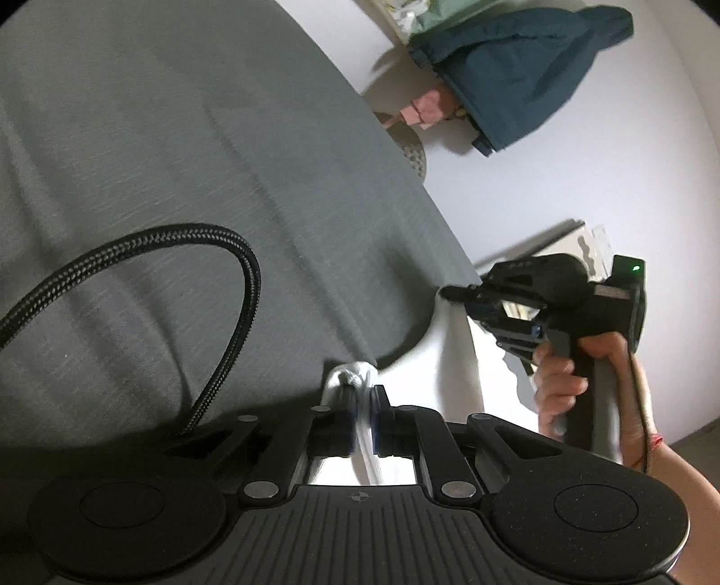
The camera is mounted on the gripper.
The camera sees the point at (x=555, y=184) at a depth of 1311 mm.
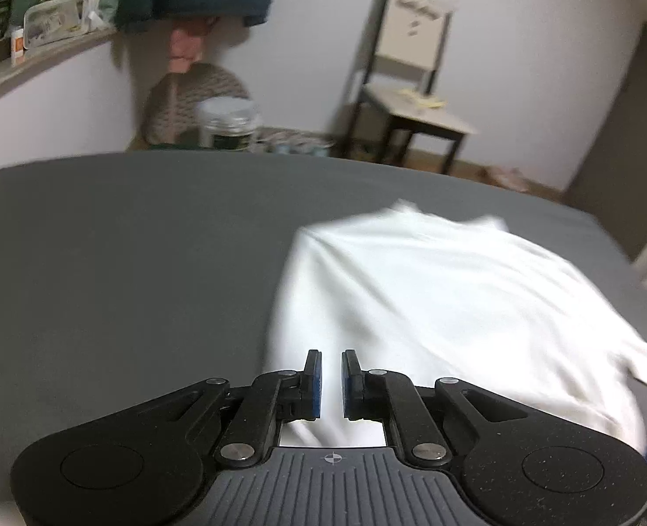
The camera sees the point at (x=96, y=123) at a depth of 888 mm.
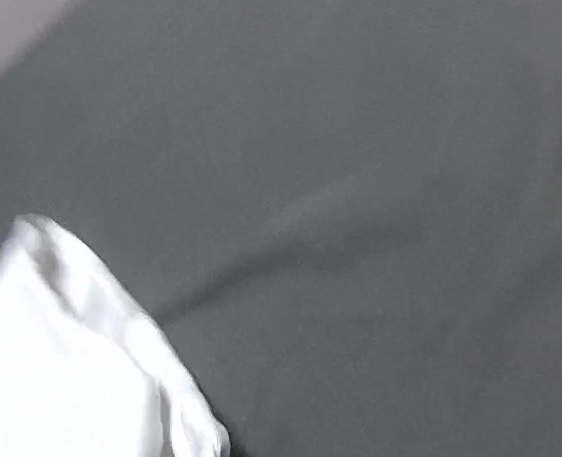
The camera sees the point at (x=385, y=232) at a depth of 202 mm.
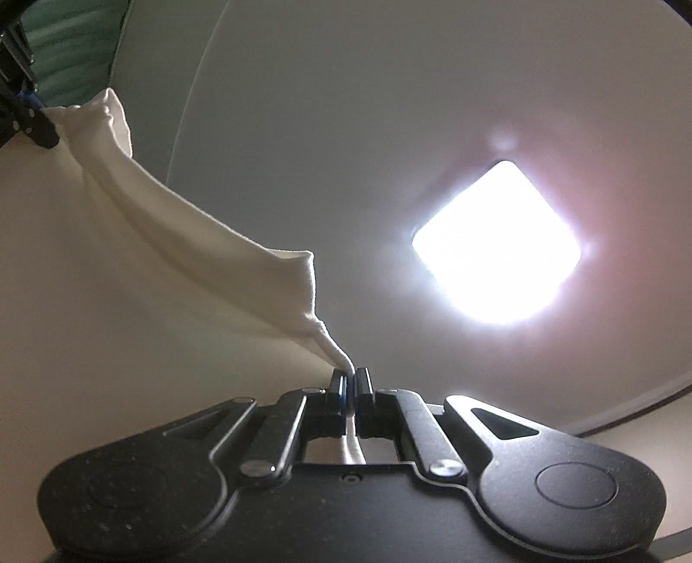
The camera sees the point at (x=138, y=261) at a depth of 122 mm.
